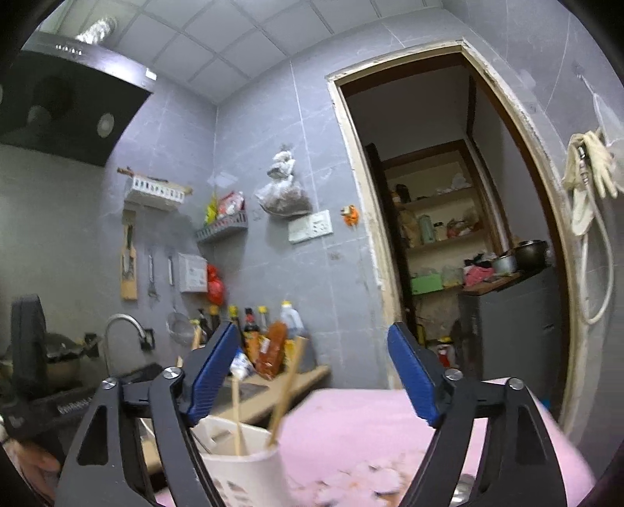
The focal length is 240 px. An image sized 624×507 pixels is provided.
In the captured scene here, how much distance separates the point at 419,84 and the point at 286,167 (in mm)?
1227

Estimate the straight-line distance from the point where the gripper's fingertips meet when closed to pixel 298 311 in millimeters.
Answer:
752

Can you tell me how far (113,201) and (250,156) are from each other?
0.670 metres

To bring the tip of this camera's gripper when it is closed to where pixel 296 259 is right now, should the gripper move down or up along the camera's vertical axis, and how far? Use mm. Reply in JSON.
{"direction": "up", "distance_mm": 40}

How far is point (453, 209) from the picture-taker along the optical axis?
176.6 cm

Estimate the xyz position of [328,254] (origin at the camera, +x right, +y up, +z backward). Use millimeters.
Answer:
(65, 22, -829)

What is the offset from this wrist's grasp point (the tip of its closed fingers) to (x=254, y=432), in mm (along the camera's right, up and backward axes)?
(-54, -129, -54)

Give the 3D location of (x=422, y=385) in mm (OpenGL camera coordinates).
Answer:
(44, -49, -77)

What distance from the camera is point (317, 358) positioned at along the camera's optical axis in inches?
31.91

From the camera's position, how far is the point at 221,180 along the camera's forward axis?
1.155 m

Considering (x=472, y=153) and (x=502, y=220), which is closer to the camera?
(x=502, y=220)

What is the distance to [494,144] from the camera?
107.6 centimetres

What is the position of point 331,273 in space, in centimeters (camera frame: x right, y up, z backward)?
(7.5, -4.6, -81.7)

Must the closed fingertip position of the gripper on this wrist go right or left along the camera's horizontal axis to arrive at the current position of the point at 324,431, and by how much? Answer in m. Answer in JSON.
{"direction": "right", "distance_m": 0.025}

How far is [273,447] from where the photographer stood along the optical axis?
0.145 m

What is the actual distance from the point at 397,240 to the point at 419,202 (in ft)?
1.974

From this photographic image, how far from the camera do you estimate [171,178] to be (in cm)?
94.7

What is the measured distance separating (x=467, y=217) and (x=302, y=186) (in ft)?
5.177

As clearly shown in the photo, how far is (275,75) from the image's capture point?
3.487ft

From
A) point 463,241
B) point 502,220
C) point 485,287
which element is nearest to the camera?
point 485,287

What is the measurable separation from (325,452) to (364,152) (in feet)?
3.167

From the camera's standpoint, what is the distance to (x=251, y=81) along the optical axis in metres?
1.162

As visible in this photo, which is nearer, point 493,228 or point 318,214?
point 318,214

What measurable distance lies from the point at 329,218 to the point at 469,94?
4.655 feet

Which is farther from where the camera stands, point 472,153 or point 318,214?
point 472,153

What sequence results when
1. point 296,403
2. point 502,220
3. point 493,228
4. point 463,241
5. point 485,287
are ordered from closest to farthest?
point 296,403
point 485,287
point 502,220
point 493,228
point 463,241

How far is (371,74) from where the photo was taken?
85.0 cm
